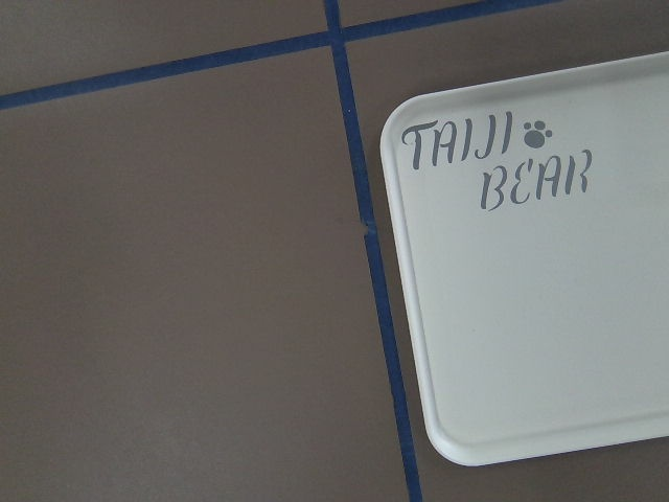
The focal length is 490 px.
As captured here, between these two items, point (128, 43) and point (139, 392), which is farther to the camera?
point (139, 392)

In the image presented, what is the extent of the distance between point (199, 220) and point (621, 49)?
32.1 centimetres

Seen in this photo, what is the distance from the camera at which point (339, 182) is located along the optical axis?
35.0 centimetres

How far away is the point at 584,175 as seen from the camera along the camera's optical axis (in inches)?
13.50

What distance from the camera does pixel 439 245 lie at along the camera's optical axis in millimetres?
350

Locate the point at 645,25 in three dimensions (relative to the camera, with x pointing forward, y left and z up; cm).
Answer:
(33.3, -21.4, 15.8)

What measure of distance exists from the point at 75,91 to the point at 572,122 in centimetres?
35.4

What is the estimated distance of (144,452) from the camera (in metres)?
0.372

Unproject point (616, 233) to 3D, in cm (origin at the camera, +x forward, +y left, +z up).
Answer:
(34.6, -20.0, 1.4)

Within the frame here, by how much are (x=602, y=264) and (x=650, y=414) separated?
0.118m

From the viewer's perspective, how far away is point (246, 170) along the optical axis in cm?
35.2

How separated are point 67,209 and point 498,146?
31.6 cm

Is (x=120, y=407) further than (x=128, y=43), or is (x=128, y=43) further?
(x=120, y=407)

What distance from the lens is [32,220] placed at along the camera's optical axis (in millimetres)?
360

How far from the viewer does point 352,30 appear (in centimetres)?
34.0

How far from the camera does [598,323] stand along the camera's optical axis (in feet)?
1.153

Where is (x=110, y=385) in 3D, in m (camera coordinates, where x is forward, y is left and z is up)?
(0.369, 0.170, -0.100)

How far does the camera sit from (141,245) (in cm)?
35.9

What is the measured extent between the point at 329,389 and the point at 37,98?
0.990ft

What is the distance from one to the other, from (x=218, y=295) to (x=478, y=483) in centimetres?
24.0
